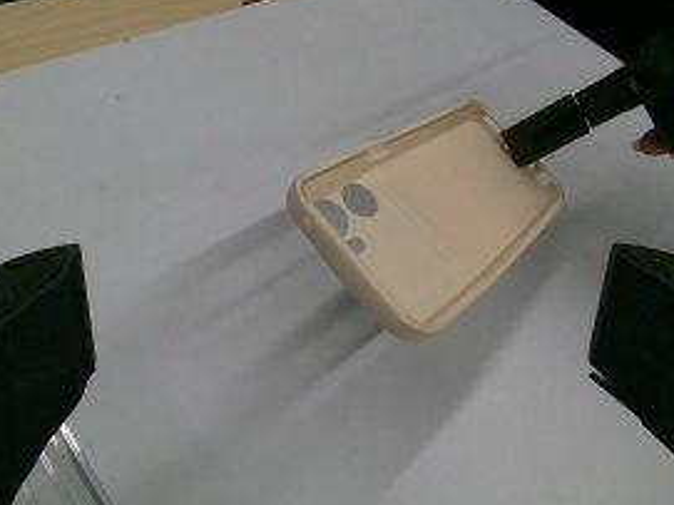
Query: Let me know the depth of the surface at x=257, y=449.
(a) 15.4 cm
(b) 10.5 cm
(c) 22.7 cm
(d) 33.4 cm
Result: (c) 22.7 cm
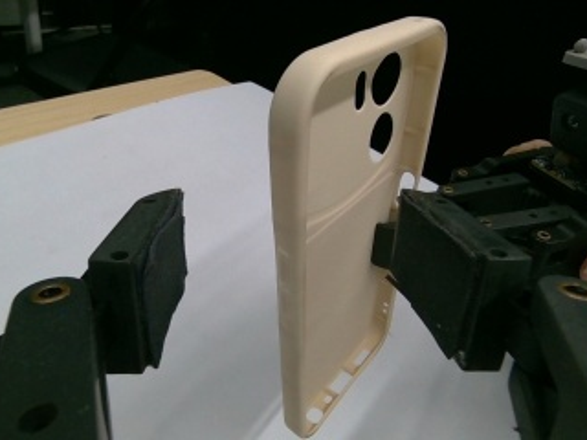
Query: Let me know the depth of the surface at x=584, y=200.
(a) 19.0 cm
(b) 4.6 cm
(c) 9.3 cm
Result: (a) 19.0 cm
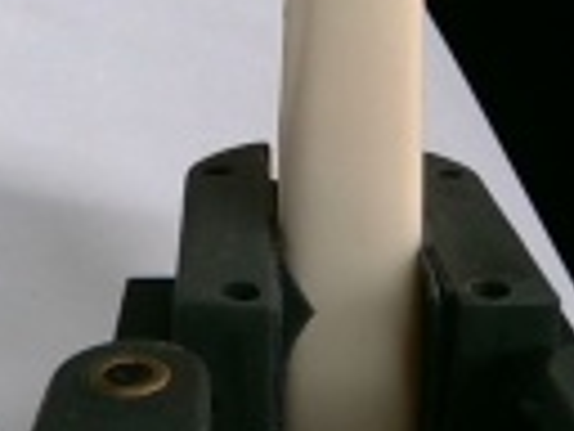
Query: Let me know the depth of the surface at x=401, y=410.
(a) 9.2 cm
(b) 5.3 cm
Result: (a) 9.2 cm
